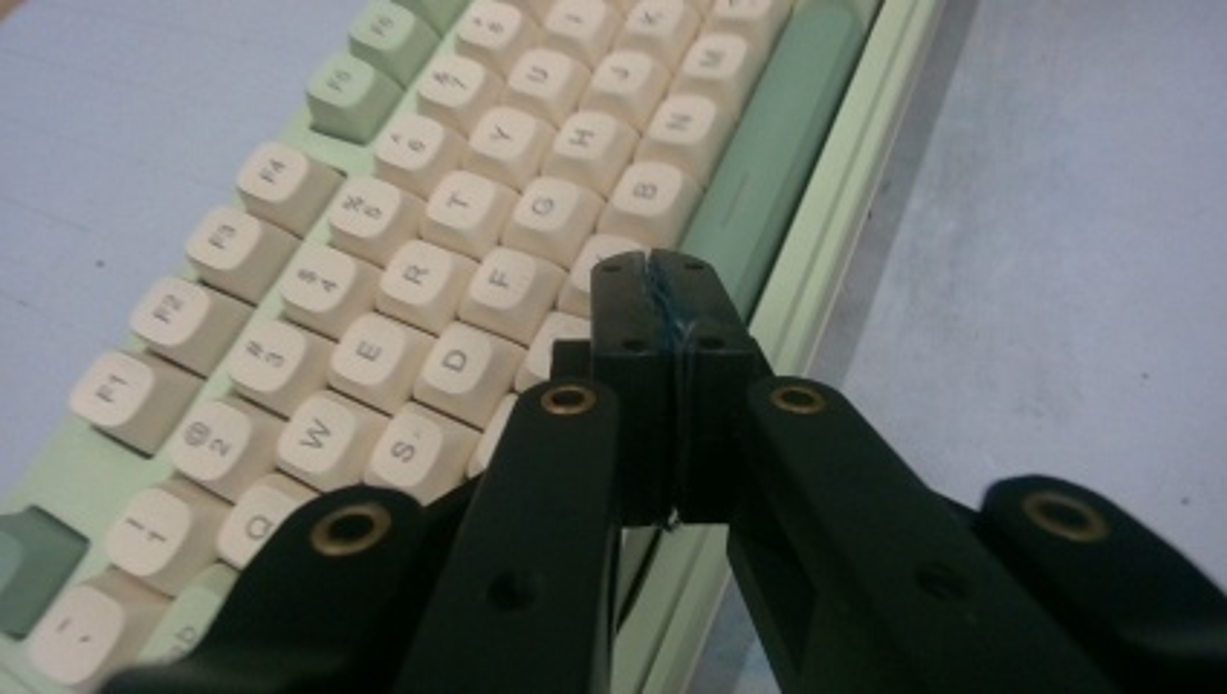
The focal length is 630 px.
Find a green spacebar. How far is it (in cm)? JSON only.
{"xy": [742, 215], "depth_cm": 12.2}
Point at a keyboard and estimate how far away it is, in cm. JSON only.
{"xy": [525, 137], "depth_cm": 14.0}
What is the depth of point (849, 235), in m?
0.129
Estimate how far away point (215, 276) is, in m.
0.137
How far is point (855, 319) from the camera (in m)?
0.138
